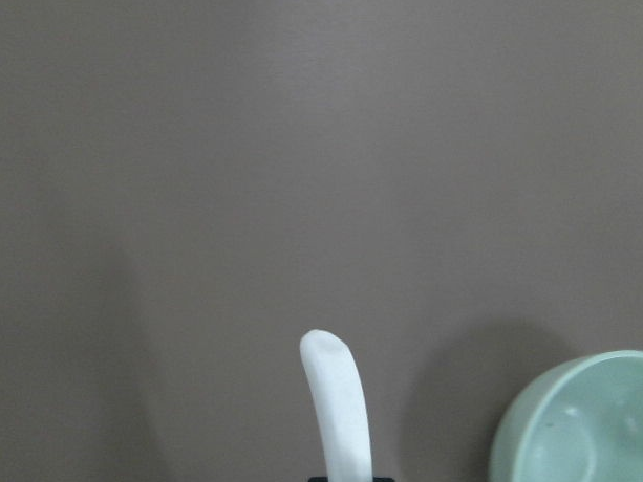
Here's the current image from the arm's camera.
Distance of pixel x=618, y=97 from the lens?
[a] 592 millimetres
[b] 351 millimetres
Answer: [b]
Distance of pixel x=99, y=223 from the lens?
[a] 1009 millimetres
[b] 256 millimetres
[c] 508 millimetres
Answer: [b]
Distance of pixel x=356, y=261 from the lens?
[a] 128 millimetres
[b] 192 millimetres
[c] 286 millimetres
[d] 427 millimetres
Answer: [c]
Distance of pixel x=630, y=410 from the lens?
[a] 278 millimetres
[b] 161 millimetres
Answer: [a]
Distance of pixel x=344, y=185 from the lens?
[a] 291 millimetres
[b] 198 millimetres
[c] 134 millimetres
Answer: [a]
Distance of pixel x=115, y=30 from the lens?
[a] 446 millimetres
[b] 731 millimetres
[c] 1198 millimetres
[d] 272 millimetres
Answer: [d]
